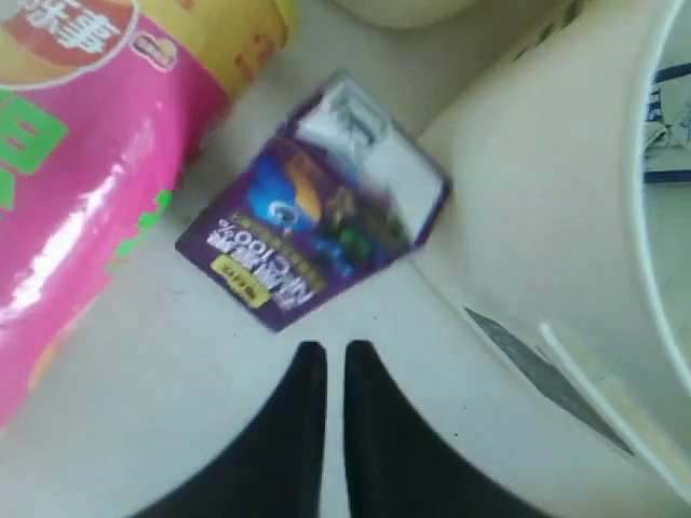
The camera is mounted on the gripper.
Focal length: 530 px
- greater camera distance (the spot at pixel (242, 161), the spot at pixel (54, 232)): the spot at pixel (242, 161)
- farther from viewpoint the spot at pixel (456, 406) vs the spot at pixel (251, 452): the spot at pixel (456, 406)
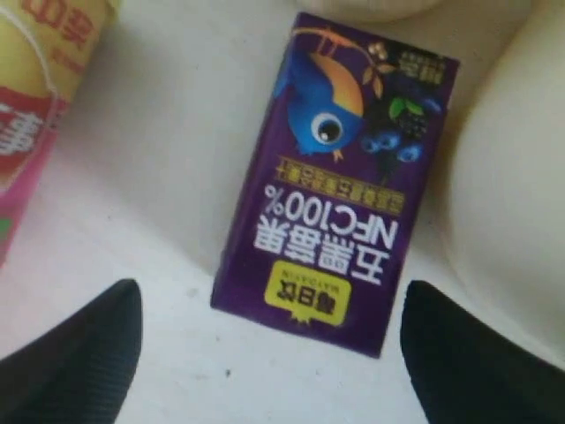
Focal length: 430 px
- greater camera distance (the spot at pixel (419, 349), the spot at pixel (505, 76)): the spot at pixel (505, 76)
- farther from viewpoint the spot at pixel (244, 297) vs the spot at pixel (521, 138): the spot at pixel (521, 138)
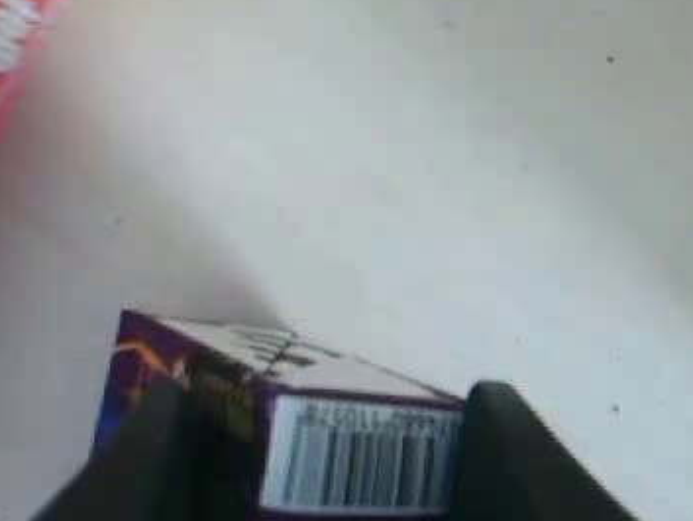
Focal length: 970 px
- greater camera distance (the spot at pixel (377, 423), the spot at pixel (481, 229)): the spot at pixel (481, 229)
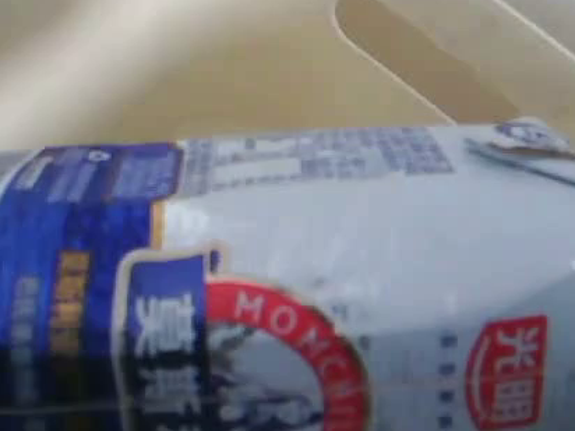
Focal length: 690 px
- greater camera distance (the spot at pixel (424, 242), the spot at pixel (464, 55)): the spot at pixel (464, 55)
